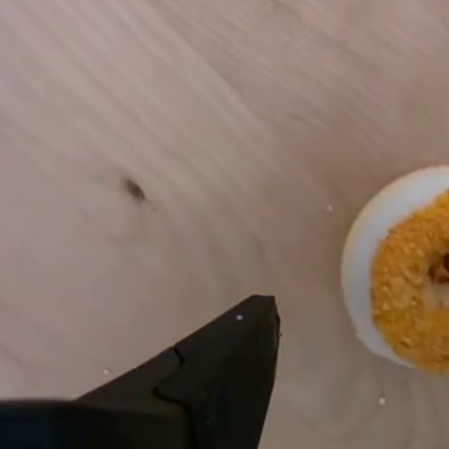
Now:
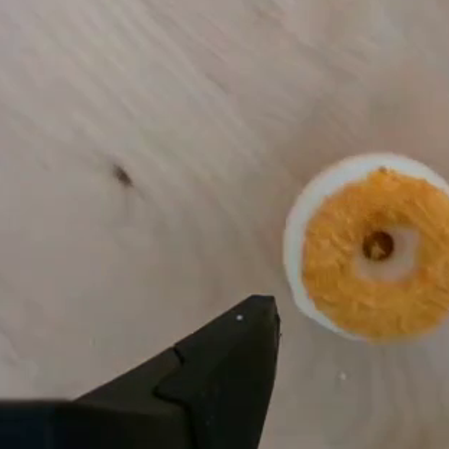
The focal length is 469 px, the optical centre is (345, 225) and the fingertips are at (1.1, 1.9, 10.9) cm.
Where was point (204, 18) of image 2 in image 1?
[213, 11]
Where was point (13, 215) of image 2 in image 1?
[18, 235]
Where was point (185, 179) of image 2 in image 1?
[201, 190]
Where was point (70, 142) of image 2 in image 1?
[75, 155]
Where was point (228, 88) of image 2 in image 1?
[242, 88]
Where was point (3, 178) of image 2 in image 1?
[6, 196]
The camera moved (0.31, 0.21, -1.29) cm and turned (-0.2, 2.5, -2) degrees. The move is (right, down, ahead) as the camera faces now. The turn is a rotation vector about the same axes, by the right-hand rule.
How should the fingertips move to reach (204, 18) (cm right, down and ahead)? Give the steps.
Same point in image 1: (213, 11)
Lens distortion: small
Without the rotation = (213, 11) rotated by (0.2, -2.5, 2) degrees = (198, 1)
Parallax in y = 1 - 18 = -17 px
Pixels from centre = 1 - 225 = -224 px
Depth = (focal length × move down - pixels from centre × move ahead) / parallax = (469 × 0.21 - (-224) × (-1.29)) / (-17) = (98.49 - 288.96) / (-17) = -190.47 / (-17) = 11.2 cm
Right of the camera = (x - centre x) × depth / focal length = (204 - 345) × 11.2 / 469 = -3.4 cm
Down from the camera = (y - centre y) × depth / focal length = (18 - 225) × 11.2 / 469 = -4.9 cm
Offset = (right, down, depth) - fingertips = (-3.4, -4.9, 11.2) - (1.1, 1.9, 10.9) = (-4.5, -6.8, 0.3) cm
Between the fingers? no
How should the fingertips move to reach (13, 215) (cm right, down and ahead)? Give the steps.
Same point in image 1: (18, 235)
Lens distortion: small
Without the rotation = (18, 235) rotated by (0.2, -2.5, 2) degrees = (-14, 222)
Parallax in x = -14 - 13 = -27 px
Pixels from centre = -14 - 345 = -359 px
Depth = (focal length × move right - pixels from centre × move ahead) / parallax = (469 × 0.31 - (-359) × (-1.29)) / (-27) = (145.39 - 463.11) / (-27) = -317.72 / (-27) = 11.8 cm
Right of the camera ≈ -8.5 cm
Down from the camera ≈ -0.3 cm
Offset = (right, down, depth) - fingertips = (-8.5, -0.3, 11.8) - (1.1, 1.9, 10.9) = (-9.6, -2.2, 0.9) cm
Between the fingers? no
